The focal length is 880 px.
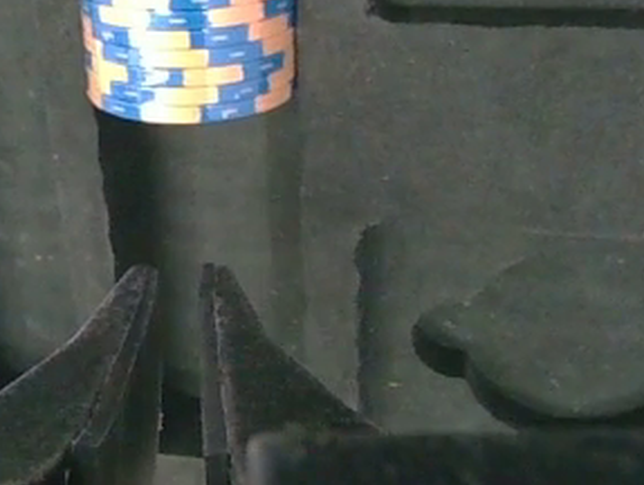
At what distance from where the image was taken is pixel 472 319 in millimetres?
201

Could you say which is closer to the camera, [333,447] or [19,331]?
[333,447]

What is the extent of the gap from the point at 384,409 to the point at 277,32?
9.5 cm

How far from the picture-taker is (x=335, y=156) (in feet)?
0.55

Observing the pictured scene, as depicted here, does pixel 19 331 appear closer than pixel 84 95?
No

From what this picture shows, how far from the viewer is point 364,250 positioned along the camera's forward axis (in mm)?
180

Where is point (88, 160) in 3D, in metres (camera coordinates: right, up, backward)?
(-0.049, 0.017, -0.178)

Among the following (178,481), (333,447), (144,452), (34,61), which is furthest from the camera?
(178,481)

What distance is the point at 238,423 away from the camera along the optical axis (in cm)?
8.3

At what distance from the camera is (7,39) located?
0.625 feet

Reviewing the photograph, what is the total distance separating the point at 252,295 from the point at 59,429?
129mm

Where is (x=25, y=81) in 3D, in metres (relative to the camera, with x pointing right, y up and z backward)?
(-0.068, 0.037, -0.195)

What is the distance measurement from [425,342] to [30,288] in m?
0.10

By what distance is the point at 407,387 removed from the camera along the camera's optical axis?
0.20 meters

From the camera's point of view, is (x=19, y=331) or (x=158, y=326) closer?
(x=158, y=326)

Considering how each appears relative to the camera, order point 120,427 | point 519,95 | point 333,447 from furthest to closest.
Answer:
point 519,95
point 120,427
point 333,447

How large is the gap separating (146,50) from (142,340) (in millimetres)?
51

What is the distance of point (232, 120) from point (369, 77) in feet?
0.13

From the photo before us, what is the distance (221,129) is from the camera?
7.43 inches

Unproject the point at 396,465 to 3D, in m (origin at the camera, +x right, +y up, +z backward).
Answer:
(0.003, -0.008, -0.034)

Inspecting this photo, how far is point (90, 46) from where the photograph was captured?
0.500 feet

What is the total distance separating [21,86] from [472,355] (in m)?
0.12

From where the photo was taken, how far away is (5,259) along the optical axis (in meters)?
0.22
